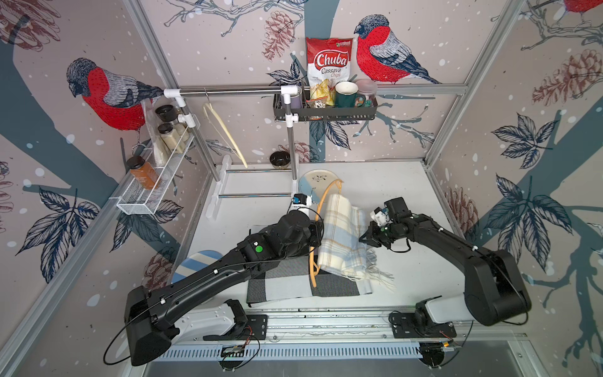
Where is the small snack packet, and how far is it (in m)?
(317, 102), 0.859 m
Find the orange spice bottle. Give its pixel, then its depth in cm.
(145, 173), 68.0 cm
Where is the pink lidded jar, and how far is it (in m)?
(367, 88), 0.858 m
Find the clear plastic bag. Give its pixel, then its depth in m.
(162, 157), 0.724 m
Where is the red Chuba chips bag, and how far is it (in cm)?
(328, 60), 79.8 cm
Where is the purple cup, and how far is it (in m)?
(296, 101), 0.833 m
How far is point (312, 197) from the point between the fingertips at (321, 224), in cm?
11.4
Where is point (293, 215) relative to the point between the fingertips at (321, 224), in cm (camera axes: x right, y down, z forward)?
-7.7, -5.6, -19.2
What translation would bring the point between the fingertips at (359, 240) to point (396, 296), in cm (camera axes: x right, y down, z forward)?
11.9, 18.5, -5.4
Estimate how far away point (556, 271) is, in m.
0.636
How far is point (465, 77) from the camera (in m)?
0.939
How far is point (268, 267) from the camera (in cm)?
50.6
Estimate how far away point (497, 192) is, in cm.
82.1
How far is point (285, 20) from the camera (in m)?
0.797
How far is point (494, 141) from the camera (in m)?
0.826
